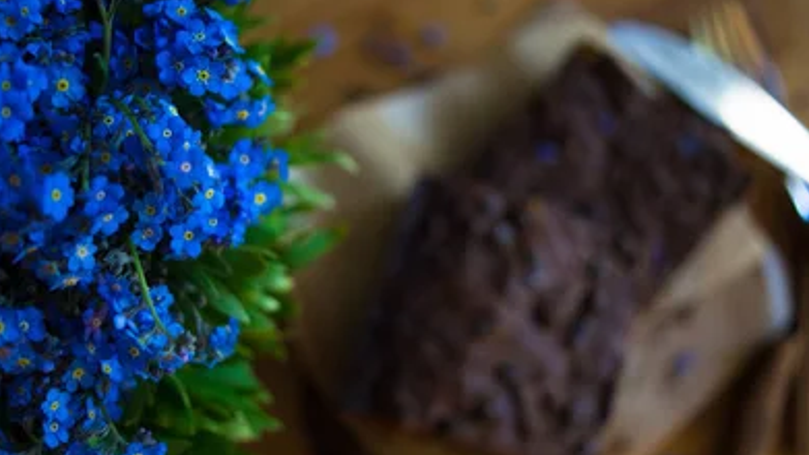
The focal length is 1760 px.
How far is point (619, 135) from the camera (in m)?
0.682
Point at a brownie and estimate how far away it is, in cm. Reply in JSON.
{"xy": [541, 269], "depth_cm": 64.3}
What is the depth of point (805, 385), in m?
0.748
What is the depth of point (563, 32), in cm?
71.2
